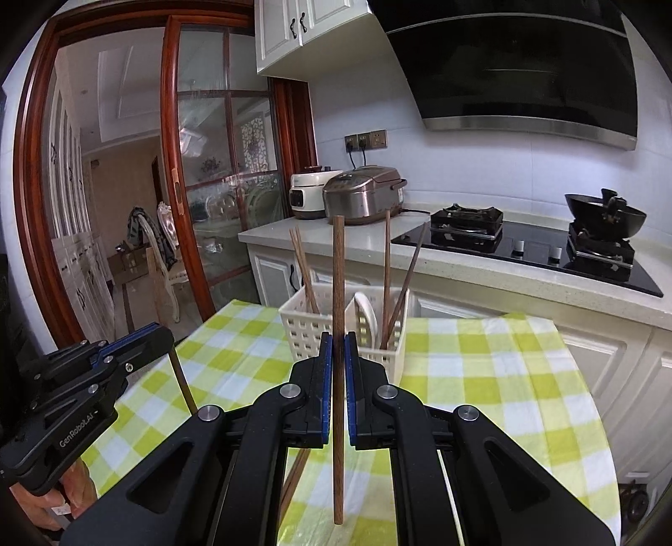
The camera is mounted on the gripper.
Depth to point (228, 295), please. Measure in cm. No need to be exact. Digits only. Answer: 134
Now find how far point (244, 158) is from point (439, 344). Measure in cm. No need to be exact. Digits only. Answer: 132
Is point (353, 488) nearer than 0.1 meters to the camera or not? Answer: No.
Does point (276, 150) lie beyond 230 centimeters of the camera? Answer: No.
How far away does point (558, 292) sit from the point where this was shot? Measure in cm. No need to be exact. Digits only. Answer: 37
